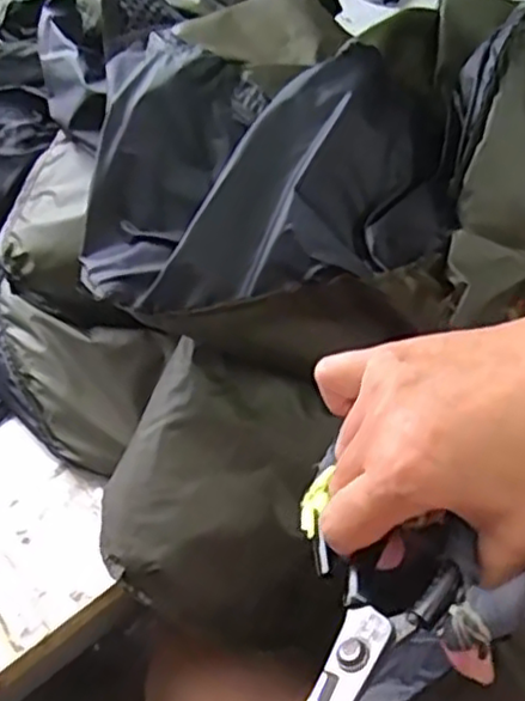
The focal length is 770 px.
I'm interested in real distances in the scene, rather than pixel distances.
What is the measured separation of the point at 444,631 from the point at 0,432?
14.27 inches

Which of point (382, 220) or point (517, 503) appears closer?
point (517, 503)

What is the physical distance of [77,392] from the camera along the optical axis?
508 millimetres

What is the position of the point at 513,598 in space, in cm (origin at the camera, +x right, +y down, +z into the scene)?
(8.8, 8.6, 27.2)

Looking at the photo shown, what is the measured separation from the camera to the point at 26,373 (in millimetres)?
514

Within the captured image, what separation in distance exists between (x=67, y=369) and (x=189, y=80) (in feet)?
0.662

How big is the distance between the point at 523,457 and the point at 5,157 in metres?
0.459

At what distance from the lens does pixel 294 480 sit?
0.441m

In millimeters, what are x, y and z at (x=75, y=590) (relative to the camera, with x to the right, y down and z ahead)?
(-110, 142, 468)

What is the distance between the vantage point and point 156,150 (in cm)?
44.3

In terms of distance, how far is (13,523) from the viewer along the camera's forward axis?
49.9cm

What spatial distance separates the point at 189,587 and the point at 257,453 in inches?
3.21

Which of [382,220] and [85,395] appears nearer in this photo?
[382,220]

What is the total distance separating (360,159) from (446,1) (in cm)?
19.6

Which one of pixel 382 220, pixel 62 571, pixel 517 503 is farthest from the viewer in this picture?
pixel 62 571

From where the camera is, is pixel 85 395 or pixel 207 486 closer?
pixel 207 486

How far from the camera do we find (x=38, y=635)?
455 mm

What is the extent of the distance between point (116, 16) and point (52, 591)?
13.95 inches

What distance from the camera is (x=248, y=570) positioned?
17.24 inches

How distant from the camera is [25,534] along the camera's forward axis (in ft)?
1.617

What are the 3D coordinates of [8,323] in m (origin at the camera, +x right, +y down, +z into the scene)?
(-0.172, -0.019, 0.526)

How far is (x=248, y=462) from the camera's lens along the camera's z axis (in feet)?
1.434

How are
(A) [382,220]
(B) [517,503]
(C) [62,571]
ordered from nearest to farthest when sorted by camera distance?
(B) [517,503] < (A) [382,220] < (C) [62,571]
